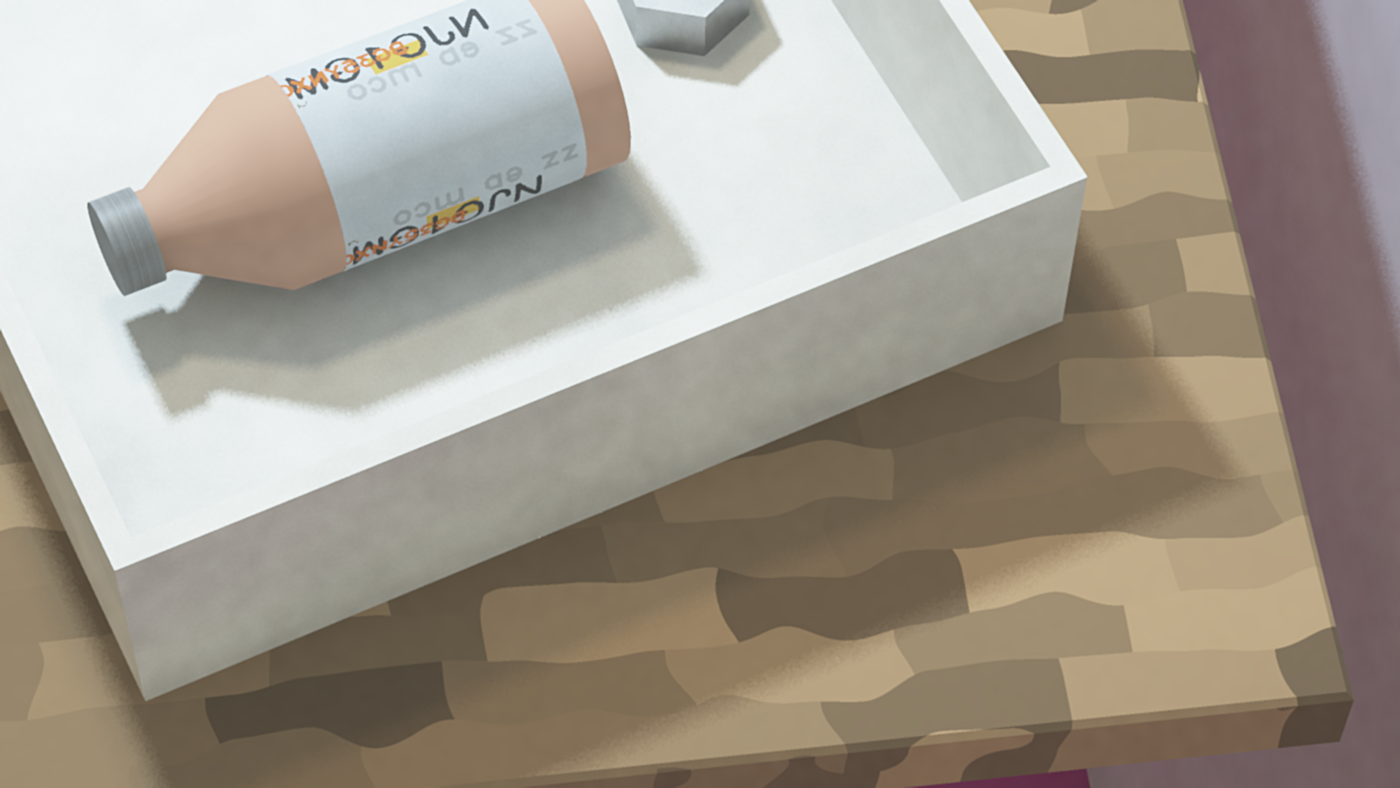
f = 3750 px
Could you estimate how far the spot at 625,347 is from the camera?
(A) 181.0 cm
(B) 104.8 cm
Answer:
B
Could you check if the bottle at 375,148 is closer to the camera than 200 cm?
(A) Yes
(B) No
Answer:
A
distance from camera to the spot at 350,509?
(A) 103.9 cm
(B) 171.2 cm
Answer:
A
